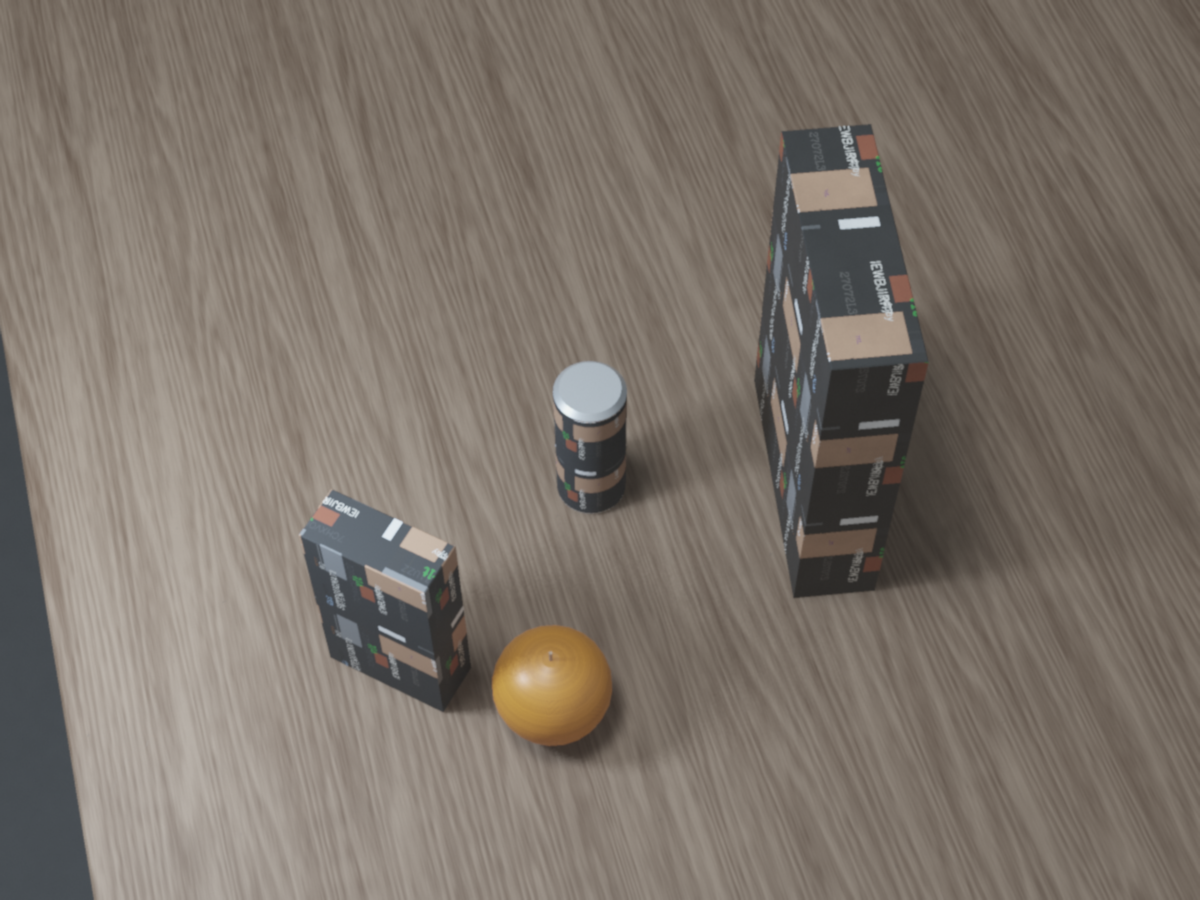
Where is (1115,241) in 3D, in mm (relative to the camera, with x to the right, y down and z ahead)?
(434, -175, 1639)

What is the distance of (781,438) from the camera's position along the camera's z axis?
1.440m

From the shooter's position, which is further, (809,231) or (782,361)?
(782,361)

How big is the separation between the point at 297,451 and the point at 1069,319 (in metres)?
0.634

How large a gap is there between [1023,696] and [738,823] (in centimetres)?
23.1

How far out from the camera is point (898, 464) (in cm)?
130.9

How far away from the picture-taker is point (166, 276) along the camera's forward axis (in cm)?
162.2

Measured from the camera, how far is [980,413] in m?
1.544

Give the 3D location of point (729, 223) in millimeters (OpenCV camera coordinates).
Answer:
(110, -192, 1651)

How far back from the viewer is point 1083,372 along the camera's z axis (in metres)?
1.565

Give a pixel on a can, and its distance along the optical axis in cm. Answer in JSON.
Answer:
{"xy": [590, 436], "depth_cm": 140.0}

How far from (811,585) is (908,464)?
0.478 feet

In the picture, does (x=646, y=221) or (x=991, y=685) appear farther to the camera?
(x=646, y=221)

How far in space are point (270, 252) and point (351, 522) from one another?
426mm

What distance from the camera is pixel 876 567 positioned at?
142.6 centimetres

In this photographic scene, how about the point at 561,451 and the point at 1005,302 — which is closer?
the point at 561,451

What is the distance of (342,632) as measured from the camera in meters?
1.376

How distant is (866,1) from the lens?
5.891 ft
